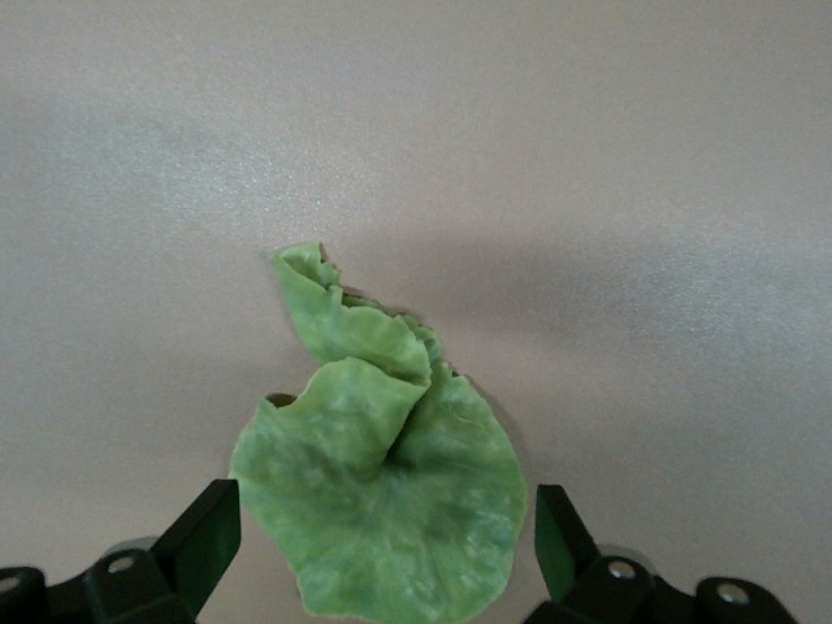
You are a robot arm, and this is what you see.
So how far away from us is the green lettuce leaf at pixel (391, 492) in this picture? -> Approximately 7.5 inches.
